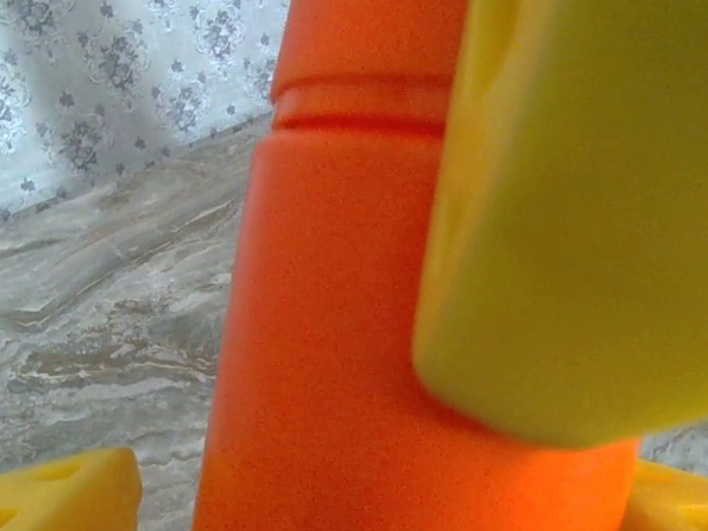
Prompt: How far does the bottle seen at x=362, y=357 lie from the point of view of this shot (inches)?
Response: 2.0 inches

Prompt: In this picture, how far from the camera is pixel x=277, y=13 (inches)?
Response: 24.4 inches

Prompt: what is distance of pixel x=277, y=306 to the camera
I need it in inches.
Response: 2.1 inches

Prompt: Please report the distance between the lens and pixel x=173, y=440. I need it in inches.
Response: 12.5 inches

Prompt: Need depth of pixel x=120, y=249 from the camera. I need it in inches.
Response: 17.9 inches

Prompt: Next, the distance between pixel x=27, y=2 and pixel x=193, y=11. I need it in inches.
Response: 6.1 inches

